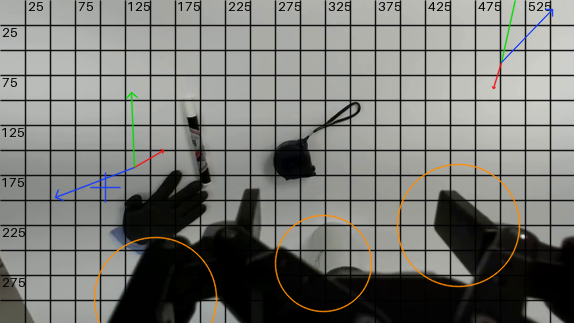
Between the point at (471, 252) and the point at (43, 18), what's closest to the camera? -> point at (471, 252)
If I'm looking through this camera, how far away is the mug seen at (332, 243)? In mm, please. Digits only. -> 538
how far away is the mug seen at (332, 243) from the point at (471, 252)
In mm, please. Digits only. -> 419
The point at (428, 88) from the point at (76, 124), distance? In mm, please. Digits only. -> 557
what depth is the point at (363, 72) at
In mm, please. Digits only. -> 501
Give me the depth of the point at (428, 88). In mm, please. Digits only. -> 515
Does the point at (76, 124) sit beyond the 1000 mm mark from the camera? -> no
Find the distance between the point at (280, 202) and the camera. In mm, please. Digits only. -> 587
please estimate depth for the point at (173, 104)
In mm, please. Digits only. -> 512
